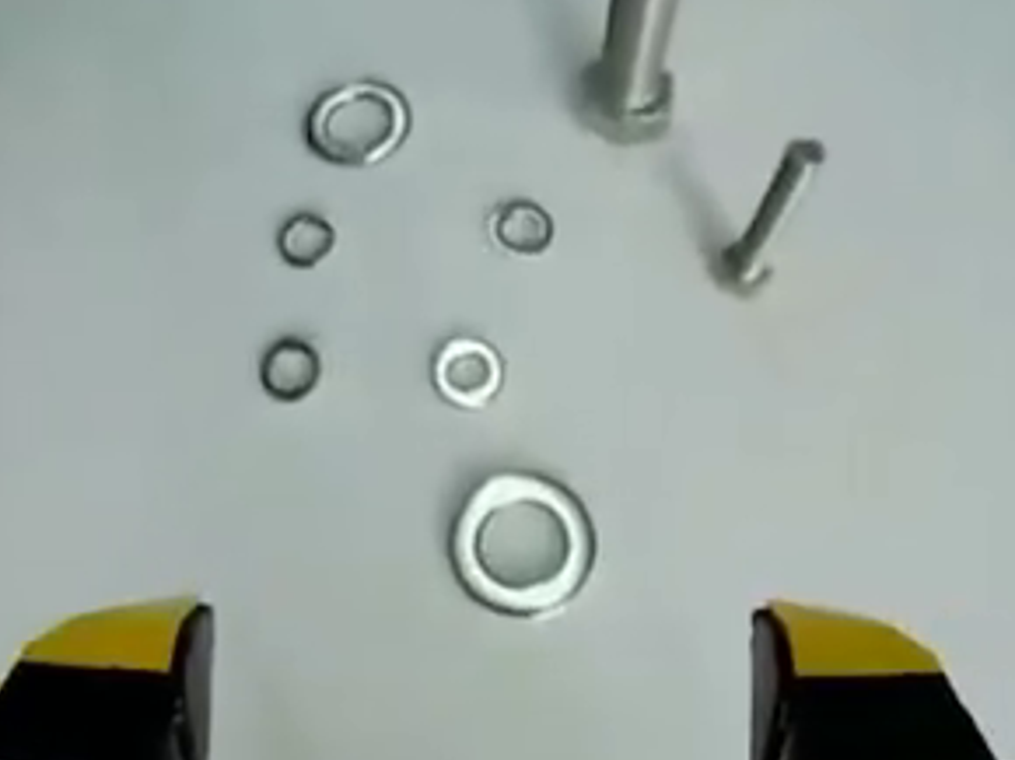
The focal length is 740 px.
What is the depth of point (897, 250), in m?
0.208
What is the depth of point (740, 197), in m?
0.220
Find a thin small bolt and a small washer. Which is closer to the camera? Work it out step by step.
Thin small bolt: pixel (743, 267), depth ≈ 19.7 cm
Small washer: pixel (369, 92), depth ≈ 24.9 cm
Compare the depths: 19.7 < 24.9
Closer: thin small bolt
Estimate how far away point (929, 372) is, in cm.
18.8
